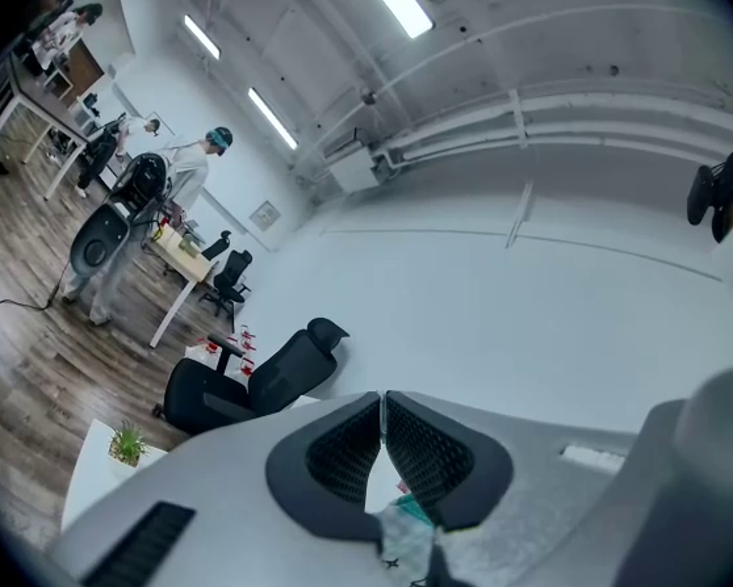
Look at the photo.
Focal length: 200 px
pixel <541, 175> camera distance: 1.130 m.
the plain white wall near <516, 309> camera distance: 0.763 m.
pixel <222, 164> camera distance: 3.202 m.
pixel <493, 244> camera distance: 1.050 m.
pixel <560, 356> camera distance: 0.544 m.
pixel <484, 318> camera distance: 0.843 m.
